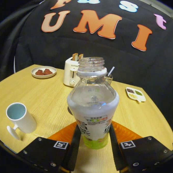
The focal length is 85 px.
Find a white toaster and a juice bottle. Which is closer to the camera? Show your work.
White toaster: at (71, 74), depth ≈ 43.0 cm
Juice bottle: at (93, 104), depth ≈ 7.8 cm
Compare the depths: 7.8 < 43.0
Closer to the camera: juice bottle
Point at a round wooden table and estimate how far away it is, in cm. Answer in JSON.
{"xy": [41, 97], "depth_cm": 33.3}
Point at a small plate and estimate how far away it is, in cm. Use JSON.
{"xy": [44, 72], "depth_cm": 53.4}
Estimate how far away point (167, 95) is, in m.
0.712
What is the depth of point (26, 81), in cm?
41.0
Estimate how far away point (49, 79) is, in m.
0.513
